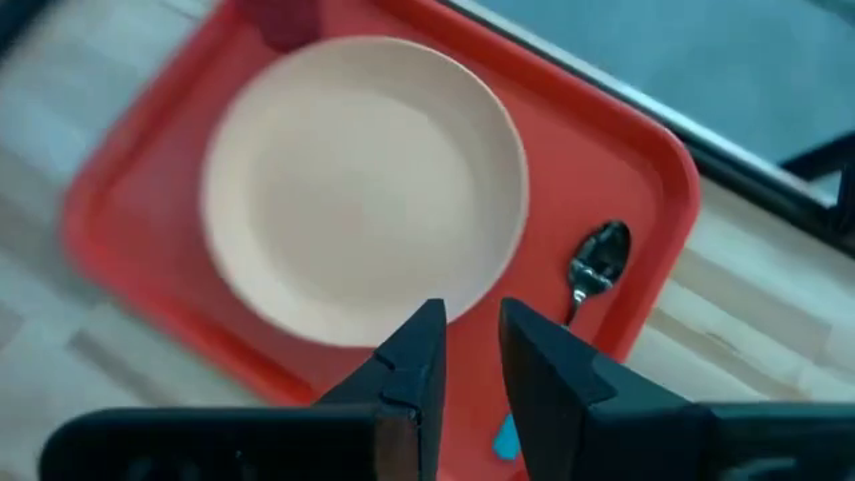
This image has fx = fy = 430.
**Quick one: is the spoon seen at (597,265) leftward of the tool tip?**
Nope.

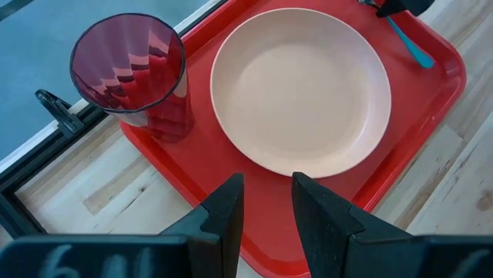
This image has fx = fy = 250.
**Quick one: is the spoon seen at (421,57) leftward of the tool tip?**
Nope.

